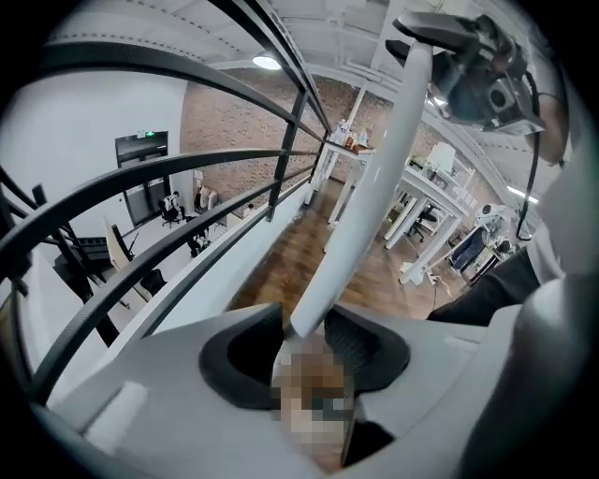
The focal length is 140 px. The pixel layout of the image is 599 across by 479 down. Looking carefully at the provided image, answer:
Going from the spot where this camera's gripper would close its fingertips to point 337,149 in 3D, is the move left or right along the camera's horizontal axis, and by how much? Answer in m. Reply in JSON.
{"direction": "right", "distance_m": 0.363}

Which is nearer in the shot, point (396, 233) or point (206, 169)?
point (396, 233)

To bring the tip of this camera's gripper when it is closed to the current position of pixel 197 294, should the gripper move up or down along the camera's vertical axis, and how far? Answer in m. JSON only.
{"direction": "down", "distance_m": 0.170}

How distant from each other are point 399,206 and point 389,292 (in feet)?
8.04

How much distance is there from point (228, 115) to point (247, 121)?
717mm

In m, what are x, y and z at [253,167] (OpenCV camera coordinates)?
(-1.375, -1.969, 3.788)

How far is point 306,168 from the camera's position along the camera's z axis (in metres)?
1.40

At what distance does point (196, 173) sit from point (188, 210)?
1.47 metres

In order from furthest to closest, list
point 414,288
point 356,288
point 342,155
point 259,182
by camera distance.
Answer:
point 259,182 > point 342,155 > point 414,288 > point 356,288

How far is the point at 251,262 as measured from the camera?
0.73m

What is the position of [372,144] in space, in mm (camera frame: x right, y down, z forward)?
(387, -491, 638)

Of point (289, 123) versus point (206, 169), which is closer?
point (289, 123)

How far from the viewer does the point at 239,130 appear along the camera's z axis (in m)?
3.29

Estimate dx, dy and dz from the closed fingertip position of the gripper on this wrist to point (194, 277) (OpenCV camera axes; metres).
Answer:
(-0.352, 0.084, 0.275)

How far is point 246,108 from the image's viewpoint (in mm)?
2920

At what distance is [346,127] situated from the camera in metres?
1.16

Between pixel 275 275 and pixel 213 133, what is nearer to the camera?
pixel 275 275

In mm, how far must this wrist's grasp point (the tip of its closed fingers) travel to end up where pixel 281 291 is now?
647

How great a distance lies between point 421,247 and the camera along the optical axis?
194.9cm

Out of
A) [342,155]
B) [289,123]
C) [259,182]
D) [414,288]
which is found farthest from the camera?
[259,182]

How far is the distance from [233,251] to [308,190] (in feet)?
4.24

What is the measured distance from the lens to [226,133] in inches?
133.43

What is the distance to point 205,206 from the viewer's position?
14.837ft

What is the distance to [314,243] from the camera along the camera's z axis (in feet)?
3.66

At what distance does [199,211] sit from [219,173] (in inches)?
71.76

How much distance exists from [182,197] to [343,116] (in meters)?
6.02

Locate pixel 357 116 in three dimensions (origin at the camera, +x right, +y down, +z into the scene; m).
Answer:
(1.328, -2.739, 2.547)
